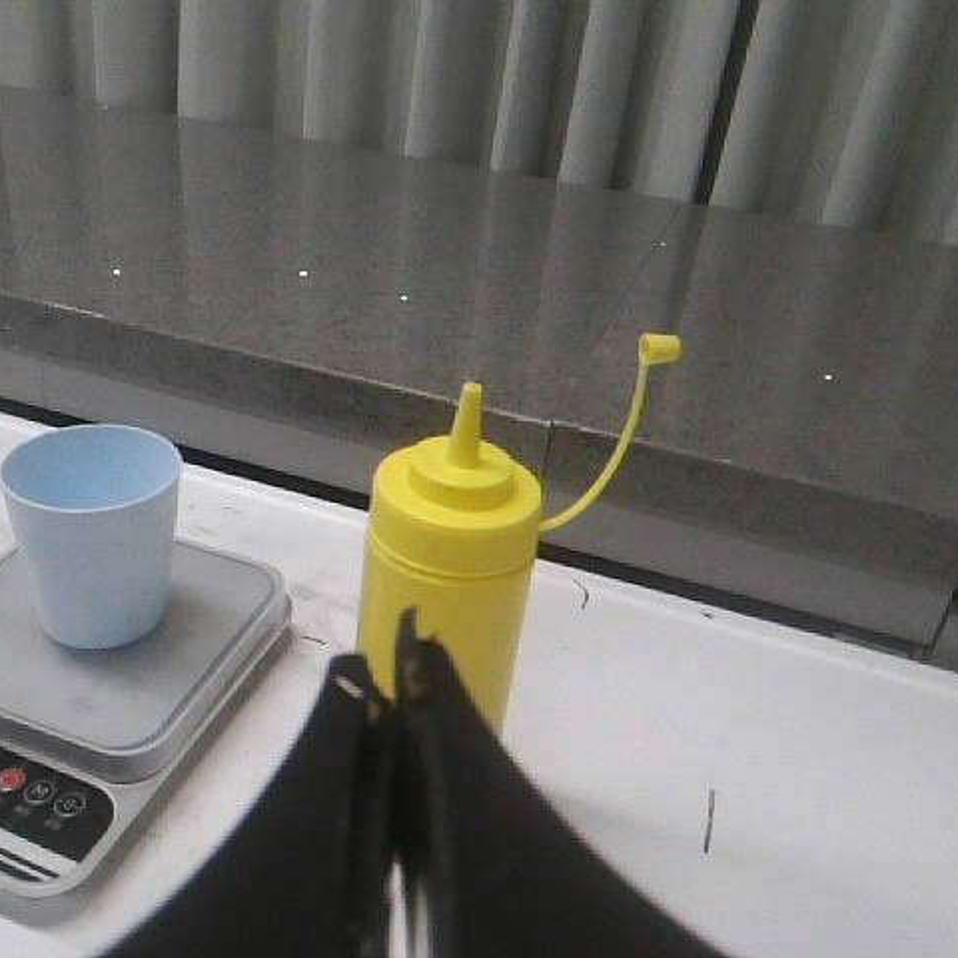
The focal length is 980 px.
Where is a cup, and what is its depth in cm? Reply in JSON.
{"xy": [88, 489], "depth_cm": 45.2}
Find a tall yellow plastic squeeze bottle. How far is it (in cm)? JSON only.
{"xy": [456, 507], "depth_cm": 34.8}
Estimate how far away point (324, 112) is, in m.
1.182
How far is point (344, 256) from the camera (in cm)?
80.0
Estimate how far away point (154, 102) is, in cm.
129.7
